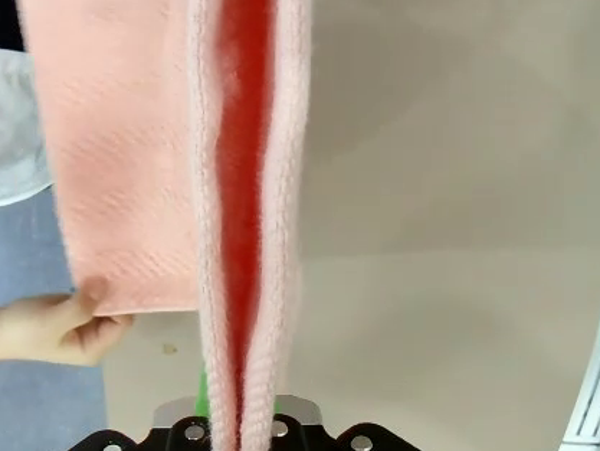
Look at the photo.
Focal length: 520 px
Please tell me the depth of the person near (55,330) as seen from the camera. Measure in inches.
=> The camera is 15.6 in from the person near (55,330).
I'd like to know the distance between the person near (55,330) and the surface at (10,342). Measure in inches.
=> It comes to 1.8 in.
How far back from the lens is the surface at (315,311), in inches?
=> Its depth is about 22.3 in.
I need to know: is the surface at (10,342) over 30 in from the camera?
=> No.
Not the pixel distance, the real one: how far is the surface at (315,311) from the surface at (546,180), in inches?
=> They're about 11.1 in apart.
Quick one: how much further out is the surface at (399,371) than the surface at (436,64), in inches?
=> Depth difference is 3.1 in.
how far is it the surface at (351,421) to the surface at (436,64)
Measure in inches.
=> Around 16.0 in, point to point.
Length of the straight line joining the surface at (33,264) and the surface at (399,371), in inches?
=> Somewhere around 61.5 in.
